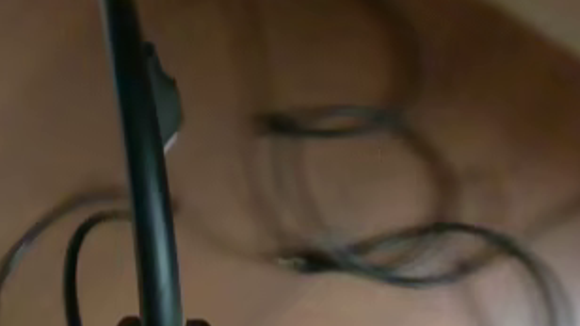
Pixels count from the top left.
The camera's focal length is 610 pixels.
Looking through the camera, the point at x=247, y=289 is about 44.5 cm away.
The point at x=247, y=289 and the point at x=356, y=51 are 20.1 cm apart.
